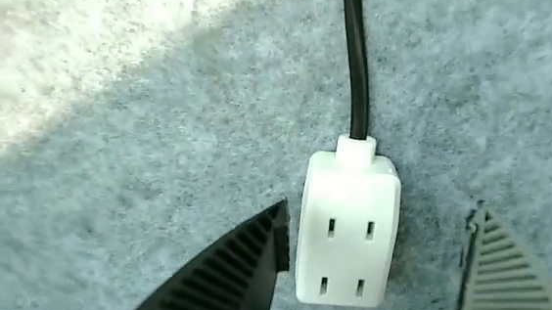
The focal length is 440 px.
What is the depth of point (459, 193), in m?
0.15
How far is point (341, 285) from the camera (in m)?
0.14
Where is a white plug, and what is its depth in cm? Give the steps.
Position in the image: (350, 199)
Endpoints: (340, 304), (357, 140)
Apparent size = √((357 - 340)² + (304 - 140)²) = 165 px
Real size ≈ 5.2 cm
Depth = focal length × real size / apparent size = 440 × 5.2 / 165 = 13.9 cm
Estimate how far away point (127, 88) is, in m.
0.13
